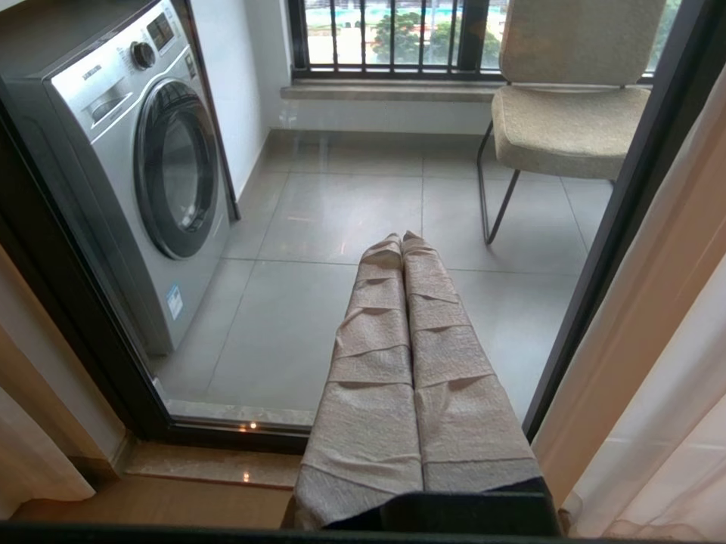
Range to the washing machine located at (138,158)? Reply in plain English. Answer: The depth is 1.12 m.
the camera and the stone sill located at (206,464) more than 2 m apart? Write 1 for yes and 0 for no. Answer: 0
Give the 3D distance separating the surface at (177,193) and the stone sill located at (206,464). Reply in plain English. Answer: Looks like 0.72 m.
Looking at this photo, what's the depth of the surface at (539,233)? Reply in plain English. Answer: Maybe 1.78 m.
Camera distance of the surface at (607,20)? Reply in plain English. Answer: It's about 1.60 m away.
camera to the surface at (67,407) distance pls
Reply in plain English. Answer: The camera is 0.99 m from the surface at (67,407).
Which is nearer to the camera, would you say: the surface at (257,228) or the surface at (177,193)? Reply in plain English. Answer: Looks like the surface at (177,193).
